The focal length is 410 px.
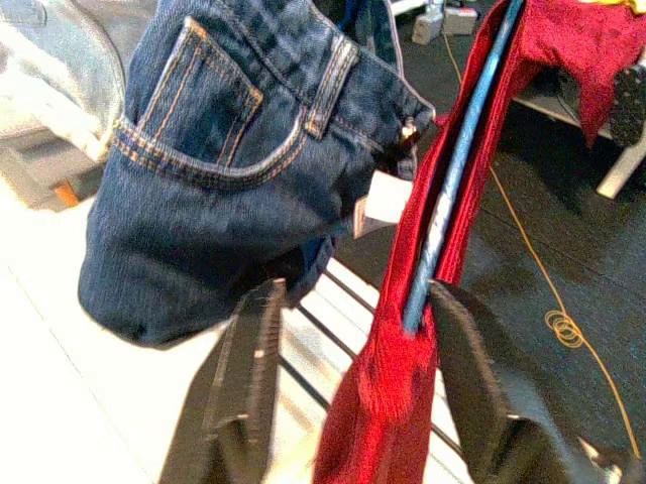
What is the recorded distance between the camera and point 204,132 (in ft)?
0.626

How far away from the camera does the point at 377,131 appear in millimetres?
228

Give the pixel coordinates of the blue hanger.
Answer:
(454, 171)

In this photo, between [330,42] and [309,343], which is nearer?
[330,42]

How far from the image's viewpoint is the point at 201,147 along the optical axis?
192 millimetres

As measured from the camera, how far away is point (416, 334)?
10.7 centimetres

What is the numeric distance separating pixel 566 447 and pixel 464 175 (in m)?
0.087

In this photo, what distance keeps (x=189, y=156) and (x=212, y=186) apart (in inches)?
0.72

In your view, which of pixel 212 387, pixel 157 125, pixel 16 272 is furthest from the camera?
pixel 16 272

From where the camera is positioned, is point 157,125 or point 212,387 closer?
point 212,387

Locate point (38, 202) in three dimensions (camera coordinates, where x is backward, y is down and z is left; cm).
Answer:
(-116.6, -10.2, 82.3)

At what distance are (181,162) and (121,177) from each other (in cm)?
2.9

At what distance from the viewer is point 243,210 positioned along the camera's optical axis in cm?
21.5

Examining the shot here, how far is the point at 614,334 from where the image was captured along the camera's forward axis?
3.060 ft

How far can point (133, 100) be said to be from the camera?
0.182 metres

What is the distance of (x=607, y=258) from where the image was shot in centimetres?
106.3

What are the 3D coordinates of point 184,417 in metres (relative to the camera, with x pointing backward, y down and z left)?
(-0.070, 0.031, 0.024)

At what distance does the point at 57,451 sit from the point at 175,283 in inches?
30.10
